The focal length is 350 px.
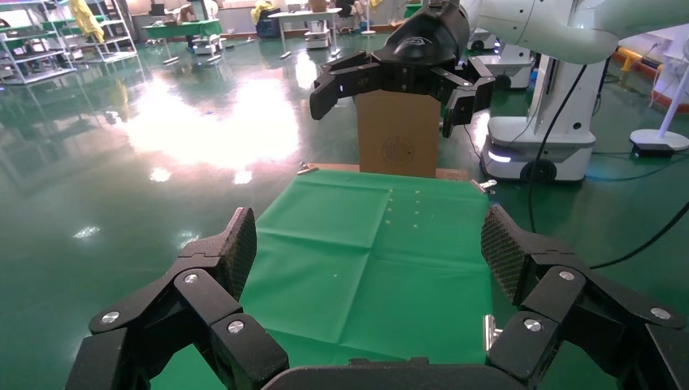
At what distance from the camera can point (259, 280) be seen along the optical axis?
2.457 feet

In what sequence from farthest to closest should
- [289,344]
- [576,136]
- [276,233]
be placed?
[576,136] → [276,233] → [289,344]

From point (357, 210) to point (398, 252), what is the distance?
0.624ft

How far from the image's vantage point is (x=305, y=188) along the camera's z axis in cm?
106.1

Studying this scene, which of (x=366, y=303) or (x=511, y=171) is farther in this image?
(x=511, y=171)

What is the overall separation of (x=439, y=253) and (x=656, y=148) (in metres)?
2.34

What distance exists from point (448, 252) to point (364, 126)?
1.03 m

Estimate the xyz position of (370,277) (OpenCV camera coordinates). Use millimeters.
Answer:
(55, 170, 768)

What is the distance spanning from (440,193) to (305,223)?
41.2cm

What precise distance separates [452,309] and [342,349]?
0.23m

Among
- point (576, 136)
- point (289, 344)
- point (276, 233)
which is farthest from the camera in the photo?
point (576, 136)

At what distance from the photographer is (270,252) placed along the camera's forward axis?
824mm

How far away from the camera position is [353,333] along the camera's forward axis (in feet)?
2.13

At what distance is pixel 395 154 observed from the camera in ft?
5.91

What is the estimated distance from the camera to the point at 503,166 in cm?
211.8

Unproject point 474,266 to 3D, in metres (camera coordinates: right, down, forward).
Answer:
(0.289, 0.150, 0.792)

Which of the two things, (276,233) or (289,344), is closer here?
(289,344)

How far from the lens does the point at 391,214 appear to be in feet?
3.14

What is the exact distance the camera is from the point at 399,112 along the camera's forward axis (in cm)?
167.9

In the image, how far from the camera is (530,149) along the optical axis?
6.822 ft

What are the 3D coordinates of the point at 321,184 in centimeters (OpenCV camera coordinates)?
(-7.3, -4.4, 108.1)

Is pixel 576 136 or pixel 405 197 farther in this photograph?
pixel 576 136

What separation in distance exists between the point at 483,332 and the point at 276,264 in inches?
17.48
